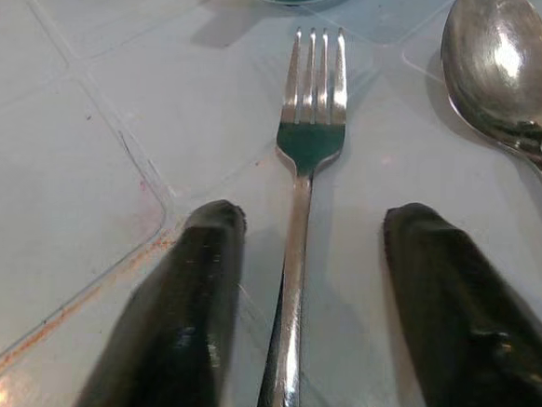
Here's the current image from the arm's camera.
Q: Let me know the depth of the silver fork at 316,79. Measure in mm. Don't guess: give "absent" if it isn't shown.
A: 138 mm.
